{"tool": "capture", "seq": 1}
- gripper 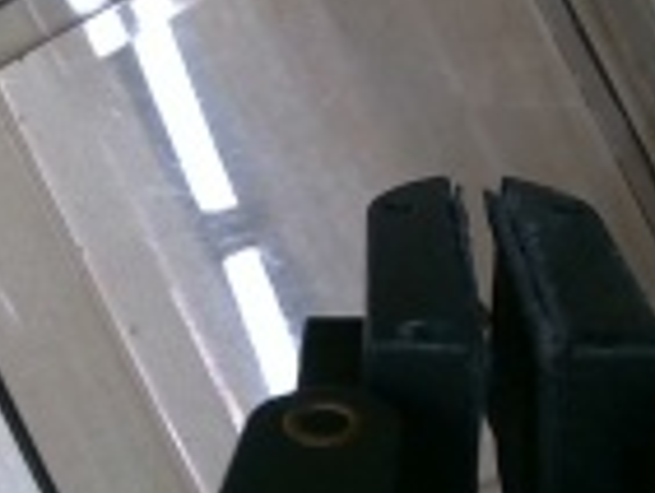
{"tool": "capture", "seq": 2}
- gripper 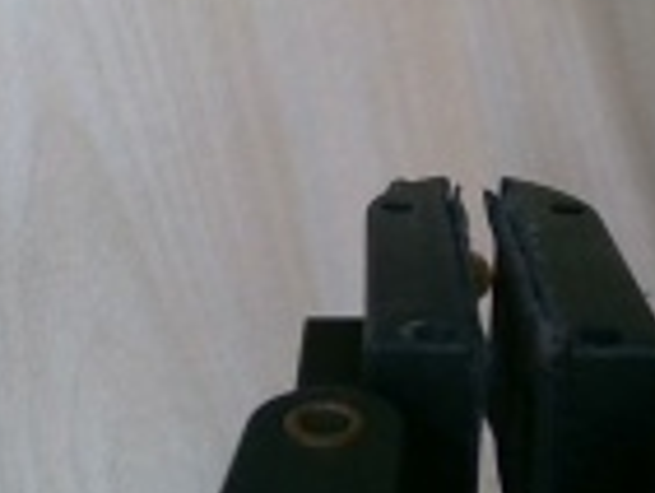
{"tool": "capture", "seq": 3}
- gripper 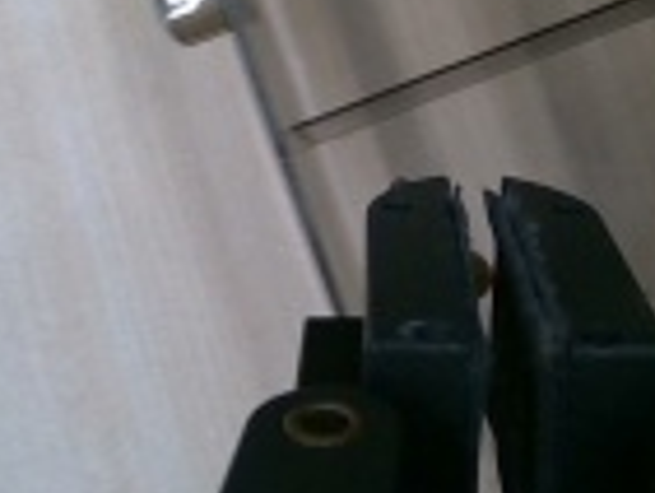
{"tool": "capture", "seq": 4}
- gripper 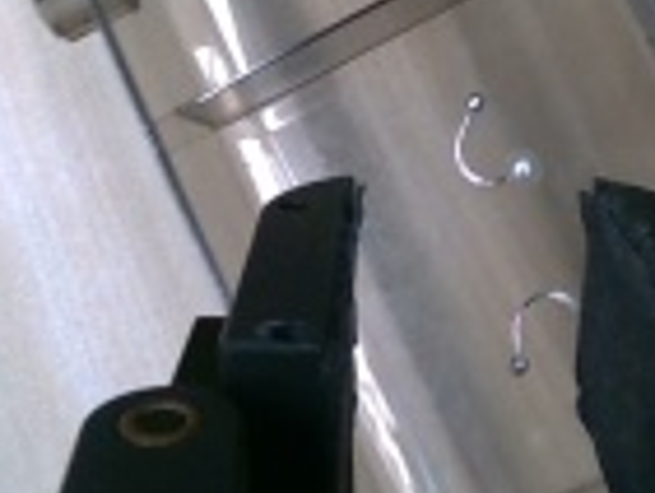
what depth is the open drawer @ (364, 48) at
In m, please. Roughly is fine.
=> 0.18
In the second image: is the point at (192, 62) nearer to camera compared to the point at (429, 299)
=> No.
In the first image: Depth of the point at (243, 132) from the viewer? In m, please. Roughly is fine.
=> 0.15
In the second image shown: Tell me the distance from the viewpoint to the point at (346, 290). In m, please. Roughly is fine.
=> 0.16
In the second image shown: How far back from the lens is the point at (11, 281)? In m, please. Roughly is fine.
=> 0.17
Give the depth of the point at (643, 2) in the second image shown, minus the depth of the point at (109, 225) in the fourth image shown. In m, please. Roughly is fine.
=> -0.03
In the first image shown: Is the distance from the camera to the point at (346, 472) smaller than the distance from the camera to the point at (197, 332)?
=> Yes.
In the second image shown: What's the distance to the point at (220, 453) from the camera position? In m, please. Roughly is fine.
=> 0.17
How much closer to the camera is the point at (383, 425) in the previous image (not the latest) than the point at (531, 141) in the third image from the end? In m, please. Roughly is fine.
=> 0.09
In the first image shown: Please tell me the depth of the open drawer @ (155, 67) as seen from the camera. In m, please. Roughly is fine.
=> 0.15
